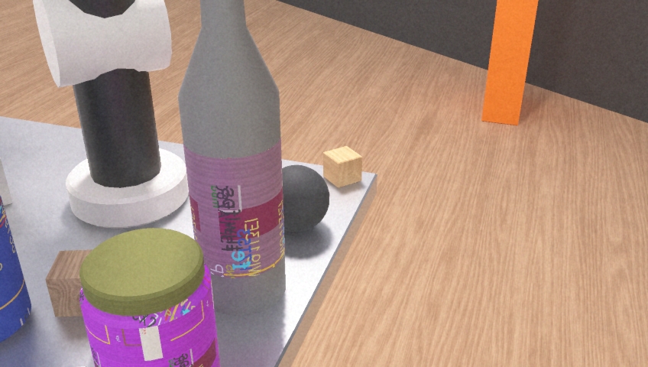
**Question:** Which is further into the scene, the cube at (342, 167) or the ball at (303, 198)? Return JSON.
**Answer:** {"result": "cube"}

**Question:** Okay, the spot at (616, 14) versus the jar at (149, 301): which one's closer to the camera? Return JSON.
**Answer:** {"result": "jar at (149, 301)"}

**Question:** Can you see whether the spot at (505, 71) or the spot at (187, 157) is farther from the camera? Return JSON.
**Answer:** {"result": "spot at (505, 71)"}

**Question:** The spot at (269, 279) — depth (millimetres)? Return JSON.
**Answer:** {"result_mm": 547}

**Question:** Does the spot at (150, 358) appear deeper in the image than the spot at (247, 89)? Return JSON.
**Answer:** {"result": false}

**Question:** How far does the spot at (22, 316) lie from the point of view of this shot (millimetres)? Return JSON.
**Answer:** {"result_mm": 532}

